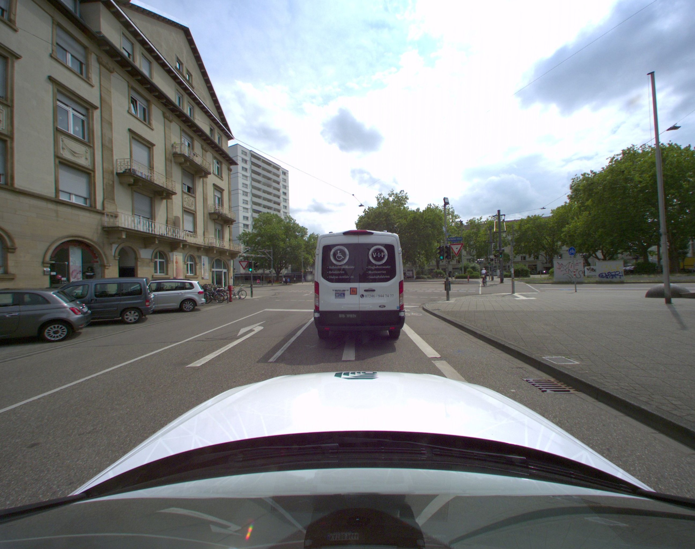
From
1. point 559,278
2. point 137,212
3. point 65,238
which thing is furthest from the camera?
point 559,278

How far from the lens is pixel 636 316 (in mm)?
6877

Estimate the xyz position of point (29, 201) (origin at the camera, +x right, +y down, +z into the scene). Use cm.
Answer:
(-1454, -318, 1173)

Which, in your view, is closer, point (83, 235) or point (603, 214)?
point (83, 235)

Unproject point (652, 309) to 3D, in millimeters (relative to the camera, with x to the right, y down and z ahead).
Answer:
(8801, 1060, 7636)

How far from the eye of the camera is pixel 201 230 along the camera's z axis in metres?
25.0

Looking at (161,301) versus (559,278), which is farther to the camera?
(559,278)

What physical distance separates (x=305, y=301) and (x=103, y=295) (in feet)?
31.3

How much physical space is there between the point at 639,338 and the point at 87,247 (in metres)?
22.5

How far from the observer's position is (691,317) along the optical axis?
632cm

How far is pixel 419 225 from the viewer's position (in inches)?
2107

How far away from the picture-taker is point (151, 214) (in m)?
19.0

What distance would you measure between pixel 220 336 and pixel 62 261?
16.6 meters

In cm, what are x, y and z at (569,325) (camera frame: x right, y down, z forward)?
(533, 127, 640)

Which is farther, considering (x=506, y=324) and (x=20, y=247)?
(x=20, y=247)

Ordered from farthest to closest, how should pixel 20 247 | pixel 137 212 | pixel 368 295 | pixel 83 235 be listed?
pixel 137 212 > pixel 83 235 > pixel 20 247 > pixel 368 295

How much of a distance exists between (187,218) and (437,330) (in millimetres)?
24348

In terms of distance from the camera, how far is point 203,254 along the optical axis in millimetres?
25167

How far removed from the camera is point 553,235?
6809cm

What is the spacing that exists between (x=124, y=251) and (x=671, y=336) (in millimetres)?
24956

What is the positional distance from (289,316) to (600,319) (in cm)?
959

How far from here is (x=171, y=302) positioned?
12.8 m

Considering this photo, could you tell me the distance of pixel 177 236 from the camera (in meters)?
21.1
